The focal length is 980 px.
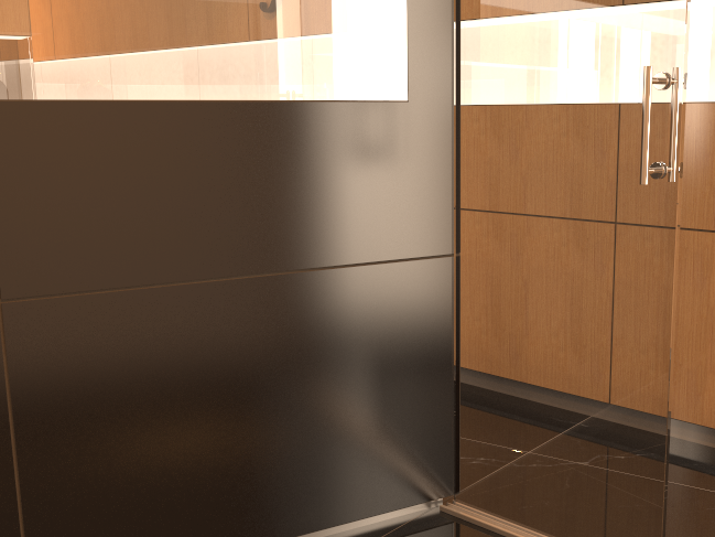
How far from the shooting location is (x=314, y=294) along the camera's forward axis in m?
3.11

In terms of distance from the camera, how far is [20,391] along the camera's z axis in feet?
8.88

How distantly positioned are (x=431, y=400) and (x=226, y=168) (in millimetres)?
1097

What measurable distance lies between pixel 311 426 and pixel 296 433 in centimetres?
5

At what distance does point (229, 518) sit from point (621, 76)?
1785mm

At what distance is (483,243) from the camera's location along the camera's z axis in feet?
10.6

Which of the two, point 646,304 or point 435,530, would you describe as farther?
point 435,530

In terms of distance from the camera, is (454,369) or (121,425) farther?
(454,369)

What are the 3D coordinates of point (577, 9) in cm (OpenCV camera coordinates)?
(64, -75, 285)

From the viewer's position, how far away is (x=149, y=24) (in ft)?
9.07

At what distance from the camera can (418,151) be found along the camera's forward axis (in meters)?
3.24

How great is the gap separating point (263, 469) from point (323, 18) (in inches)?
55.4

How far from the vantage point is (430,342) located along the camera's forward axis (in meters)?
3.36

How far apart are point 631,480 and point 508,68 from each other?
1330mm

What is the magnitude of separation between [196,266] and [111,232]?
0.27m

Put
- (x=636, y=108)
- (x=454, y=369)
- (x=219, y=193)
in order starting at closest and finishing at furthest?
(x=636, y=108) → (x=219, y=193) → (x=454, y=369)

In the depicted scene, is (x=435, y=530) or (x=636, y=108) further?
(x=435, y=530)

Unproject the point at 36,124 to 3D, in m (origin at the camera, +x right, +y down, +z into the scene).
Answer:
(-0.83, -0.37, 2.65)

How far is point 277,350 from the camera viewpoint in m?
3.07

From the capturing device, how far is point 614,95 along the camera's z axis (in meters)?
2.79

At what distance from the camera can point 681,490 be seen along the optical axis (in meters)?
3.61

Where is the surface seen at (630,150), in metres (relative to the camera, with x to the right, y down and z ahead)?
(0.78, -0.34, 2.77)

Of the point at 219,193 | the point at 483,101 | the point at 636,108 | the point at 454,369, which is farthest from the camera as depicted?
the point at 454,369
